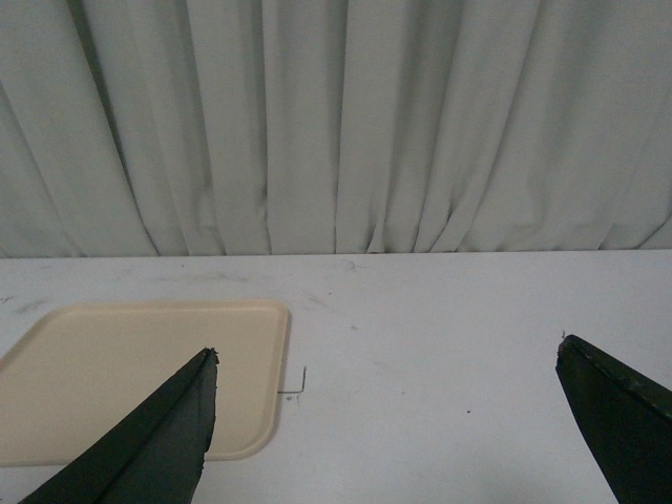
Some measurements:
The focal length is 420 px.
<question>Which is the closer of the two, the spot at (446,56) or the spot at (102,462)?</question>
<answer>spot at (102,462)</answer>
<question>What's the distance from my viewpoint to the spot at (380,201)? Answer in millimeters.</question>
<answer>586</answer>
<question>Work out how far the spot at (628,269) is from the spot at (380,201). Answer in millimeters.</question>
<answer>390</answer>
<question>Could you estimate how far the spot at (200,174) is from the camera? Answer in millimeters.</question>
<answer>571</answer>
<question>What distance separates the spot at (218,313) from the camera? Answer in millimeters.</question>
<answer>535</answer>
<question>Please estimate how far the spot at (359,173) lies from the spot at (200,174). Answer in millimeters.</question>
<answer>218</answer>
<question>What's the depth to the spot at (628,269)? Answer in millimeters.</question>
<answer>622</answer>
